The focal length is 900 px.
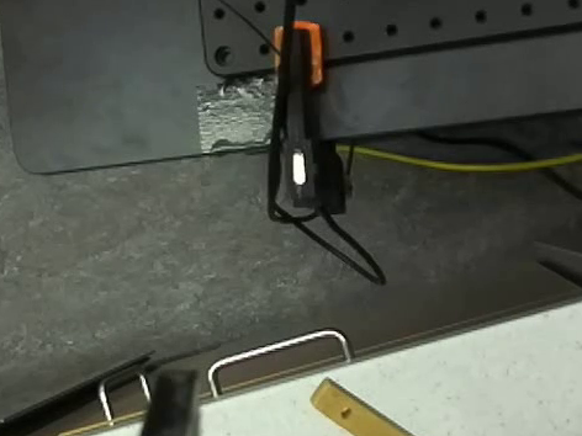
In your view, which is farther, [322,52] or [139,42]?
[139,42]

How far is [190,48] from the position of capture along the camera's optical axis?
22.79 inches

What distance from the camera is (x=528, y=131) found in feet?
4.26

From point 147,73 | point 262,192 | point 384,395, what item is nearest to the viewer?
point 384,395

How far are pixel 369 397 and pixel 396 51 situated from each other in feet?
0.67

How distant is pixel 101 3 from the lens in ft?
1.94

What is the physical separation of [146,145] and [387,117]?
155 mm

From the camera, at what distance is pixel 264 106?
56.7 centimetres

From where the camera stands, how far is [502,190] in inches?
53.85

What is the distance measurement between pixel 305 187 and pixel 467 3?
0.14 metres

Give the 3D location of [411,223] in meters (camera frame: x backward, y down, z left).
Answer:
(-1.402, 0.010, -0.184)

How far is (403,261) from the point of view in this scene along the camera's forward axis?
4.621 feet

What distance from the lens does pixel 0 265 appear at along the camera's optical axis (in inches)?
62.18

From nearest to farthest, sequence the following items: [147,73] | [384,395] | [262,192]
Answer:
[384,395]
[147,73]
[262,192]

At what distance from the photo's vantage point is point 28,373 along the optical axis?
1.58 meters

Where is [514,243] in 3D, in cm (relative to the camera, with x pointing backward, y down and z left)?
(-136.9, 3.9, -33.5)

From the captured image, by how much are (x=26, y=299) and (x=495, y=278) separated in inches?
31.54

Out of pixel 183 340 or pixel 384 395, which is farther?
pixel 183 340

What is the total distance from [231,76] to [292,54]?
53mm

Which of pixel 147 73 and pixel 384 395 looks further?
pixel 147 73

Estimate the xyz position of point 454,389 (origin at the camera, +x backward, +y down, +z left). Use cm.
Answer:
(-51.4, 9.9, -9.3)

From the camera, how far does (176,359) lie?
4.929ft

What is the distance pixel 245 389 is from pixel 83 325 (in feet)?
3.51
